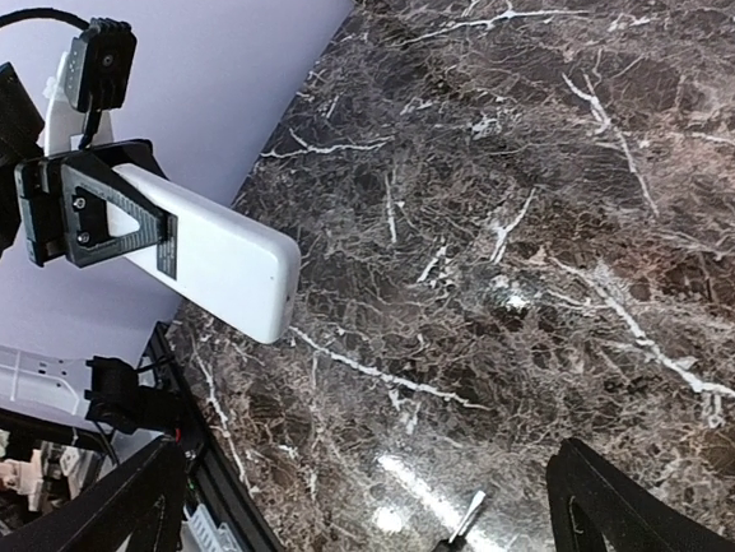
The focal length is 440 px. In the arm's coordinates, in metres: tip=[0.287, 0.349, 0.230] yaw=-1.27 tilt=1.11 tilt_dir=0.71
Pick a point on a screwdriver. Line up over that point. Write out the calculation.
Screwdriver: at (471, 514)
Where the gripper would land: (579, 453)
Error right in the image ≈ -0.083 m
Error up in the image ≈ -0.036 m
Image right, in the arm's axes = (cos(yaw), sin(yaw)) = (cos(-1.27), sin(-1.27)) = (0.296, -0.955)
Image up, in the arm's axes = (-sin(yaw), cos(yaw)) = (0.955, 0.296)
Move = error right · image right + error up · image up = -0.083 · (0.296, -0.955) + (-0.036) · (0.955, 0.296) = (-0.059, 0.069) m
Goal = tip + move = (0.287, 0.349) + (-0.059, 0.069) = (0.228, 0.418) m
Length of the move = √((-0.059)² + 0.069²) = 0.091 m
Lined up already (within 0.02 m)? 0.091 ≥ 0.02, so no
